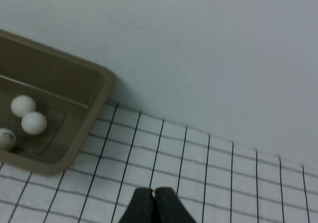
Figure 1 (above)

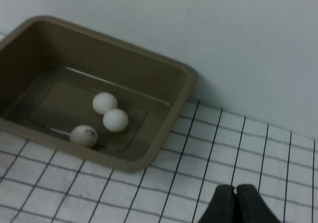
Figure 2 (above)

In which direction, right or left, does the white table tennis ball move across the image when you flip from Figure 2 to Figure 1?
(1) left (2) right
1
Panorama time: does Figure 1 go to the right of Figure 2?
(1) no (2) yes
2
